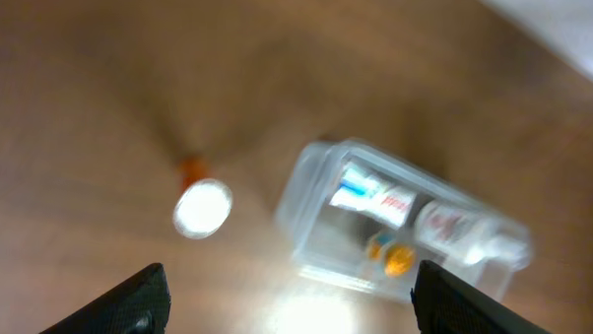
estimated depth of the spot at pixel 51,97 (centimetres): 29
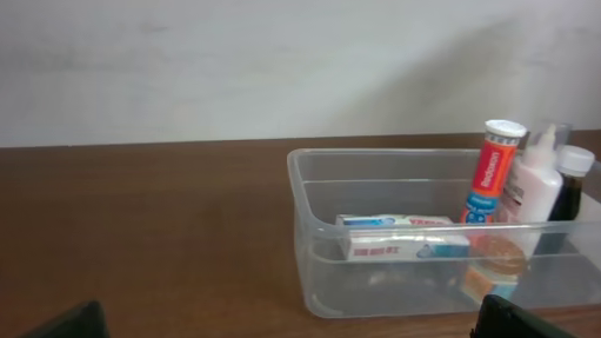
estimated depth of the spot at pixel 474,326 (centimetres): 32
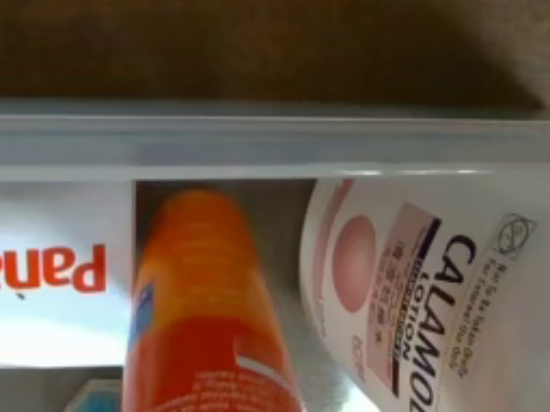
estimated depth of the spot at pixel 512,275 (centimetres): 11
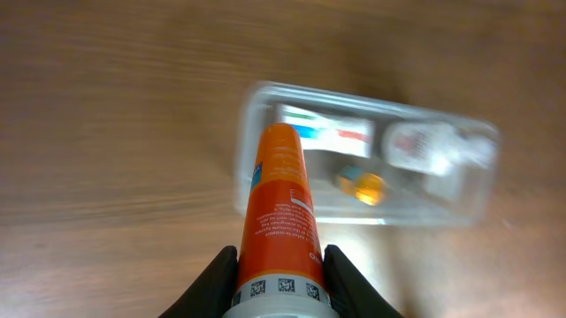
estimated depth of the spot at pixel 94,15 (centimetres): 30
